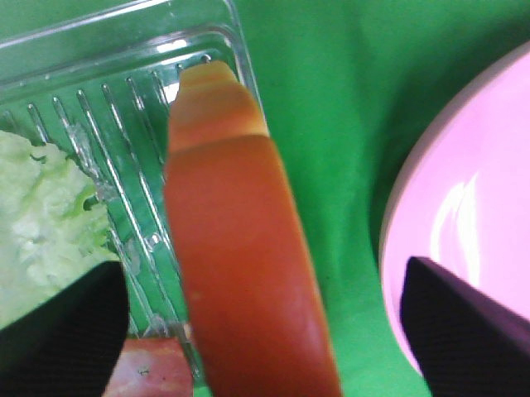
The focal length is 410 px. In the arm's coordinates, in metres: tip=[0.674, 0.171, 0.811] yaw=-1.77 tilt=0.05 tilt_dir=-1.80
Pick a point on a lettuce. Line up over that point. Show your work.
Lettuce: pixel (54, 225)
Where the gripper would land: (253, 187)
Offset right in the picture: about -0.091 m
Offset up in the picture: about -0.017 m
Picture right, in the arm's axes = (cos(yaw), sin(yaw)) = (cos(-1.77), sin(-1.77)) = (-0.198, -0.980)
Picture up, in the arm's axes = (-sin(yaw), cos(yaw)) = (0.980, -0.198)
Move = offset right * picture right + offset up * picture up = -0.091 * (-0.198, -0.980) + (-0.017) * (0.980, -0.198) = (0.001, 0.093) m
Goal = tip + move = (0.674, 0.171) + (0.001, 0.093) = (0.675, 0.264) m
Length of the move = sqrt(0.001^2 + 0.093^2) = 0.093 m
Lined up to begin with (within 0.02 m)? 0.093 >= 0.02, so no
